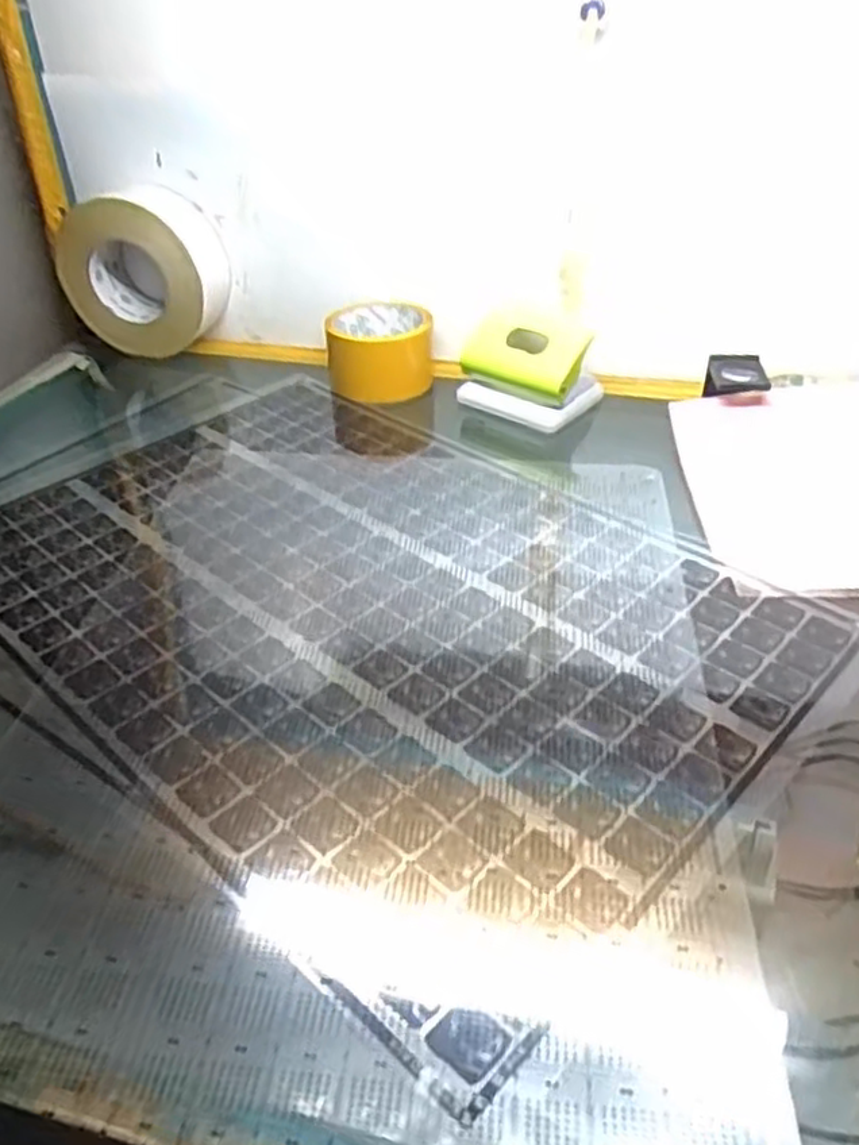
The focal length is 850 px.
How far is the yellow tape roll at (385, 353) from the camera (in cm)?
72.9
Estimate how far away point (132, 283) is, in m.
0.773
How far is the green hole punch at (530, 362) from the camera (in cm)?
70.0
